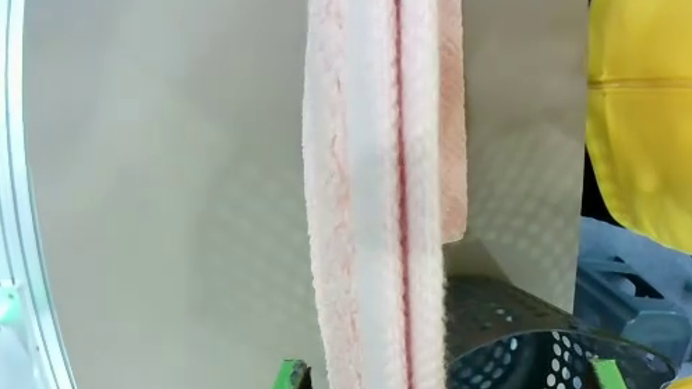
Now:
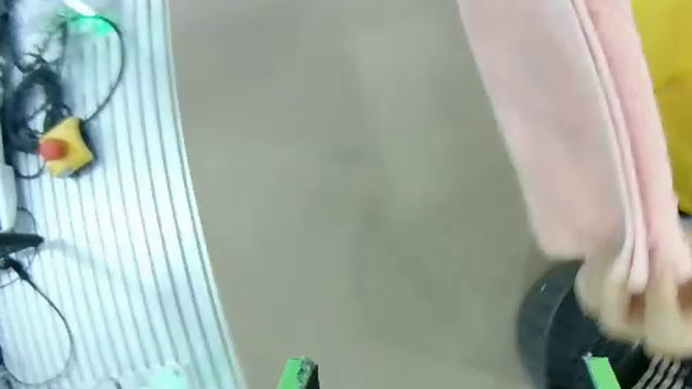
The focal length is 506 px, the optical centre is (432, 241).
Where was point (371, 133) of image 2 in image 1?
[247, 63]
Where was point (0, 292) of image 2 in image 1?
out of view
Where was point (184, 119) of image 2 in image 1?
[29, 10]
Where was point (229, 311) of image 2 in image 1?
[50, 259]
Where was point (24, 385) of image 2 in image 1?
out of view
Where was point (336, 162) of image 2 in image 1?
[195, 95]
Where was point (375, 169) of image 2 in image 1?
[242, 113]
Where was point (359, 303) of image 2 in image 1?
[196, 277]
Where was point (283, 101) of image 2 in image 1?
[146, 1]
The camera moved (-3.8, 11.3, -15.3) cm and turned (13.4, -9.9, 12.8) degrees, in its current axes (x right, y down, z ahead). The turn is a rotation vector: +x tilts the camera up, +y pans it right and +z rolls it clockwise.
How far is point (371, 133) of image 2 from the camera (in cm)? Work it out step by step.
In image 1: (247, 63)
Lens distortion: too large to triangulate
Estimated depth ~ 63.6 cm
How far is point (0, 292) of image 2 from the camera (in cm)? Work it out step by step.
In image 1: out of view, so can't triangulate
Estimated depth ~ 70.5 cm
